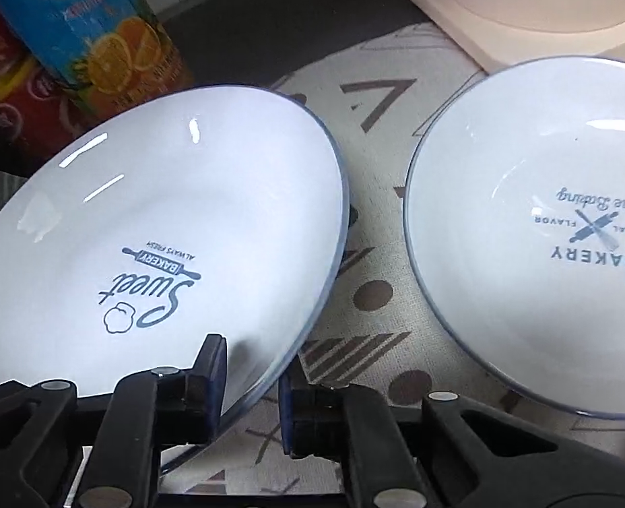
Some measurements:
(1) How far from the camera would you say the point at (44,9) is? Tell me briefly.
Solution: 216 millimeters.
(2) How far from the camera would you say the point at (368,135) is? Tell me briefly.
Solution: 258 millimeters.
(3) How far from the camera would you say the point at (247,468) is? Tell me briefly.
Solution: 188 millimeters.
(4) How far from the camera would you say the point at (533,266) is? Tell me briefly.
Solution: 196 millimeters.
